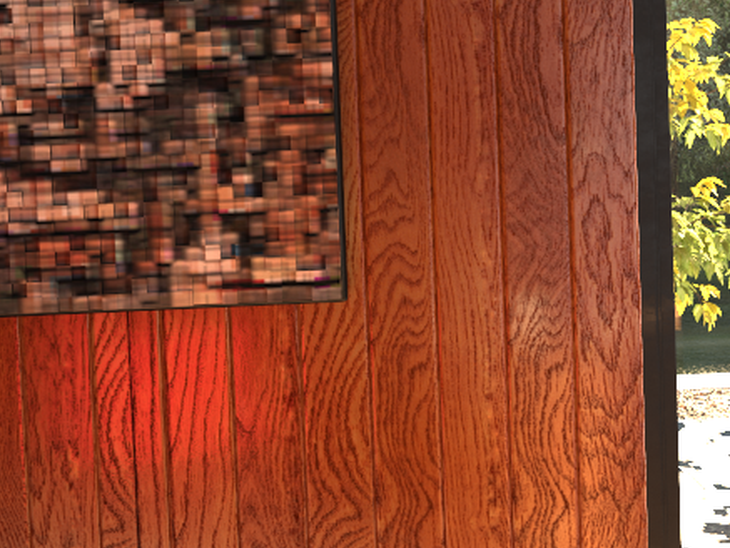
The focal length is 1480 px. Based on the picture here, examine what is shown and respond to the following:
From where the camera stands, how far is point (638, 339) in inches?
102

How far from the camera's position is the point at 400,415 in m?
2.58

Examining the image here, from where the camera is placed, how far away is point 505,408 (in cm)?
259

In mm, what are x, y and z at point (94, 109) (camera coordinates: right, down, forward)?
(-448, -273, 2438)

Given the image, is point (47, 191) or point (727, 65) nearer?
point (47, 191)

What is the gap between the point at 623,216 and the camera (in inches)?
101

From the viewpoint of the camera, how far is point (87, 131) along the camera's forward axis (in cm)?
243

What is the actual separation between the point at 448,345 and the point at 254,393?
34 cm

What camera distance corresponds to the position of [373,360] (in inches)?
101

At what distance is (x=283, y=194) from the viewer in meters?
2.46

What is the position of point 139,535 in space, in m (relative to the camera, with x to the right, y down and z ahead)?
(-0.39, 0.45, 2.58)

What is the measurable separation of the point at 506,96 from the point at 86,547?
3.48 feet

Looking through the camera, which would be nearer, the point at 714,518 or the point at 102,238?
the point at 102,238

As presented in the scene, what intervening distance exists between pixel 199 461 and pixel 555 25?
966 millimetres

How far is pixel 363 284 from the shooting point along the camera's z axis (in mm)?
2553

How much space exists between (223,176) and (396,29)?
1.27 ft

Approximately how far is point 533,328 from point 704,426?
39 centimetres

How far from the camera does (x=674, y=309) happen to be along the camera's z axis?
8.75 feet

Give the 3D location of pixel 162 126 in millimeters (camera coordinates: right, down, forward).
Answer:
(-334, -245, 2436)

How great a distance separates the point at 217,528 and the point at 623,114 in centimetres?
100

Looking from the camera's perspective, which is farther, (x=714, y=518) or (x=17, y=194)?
(x=714, y=518)
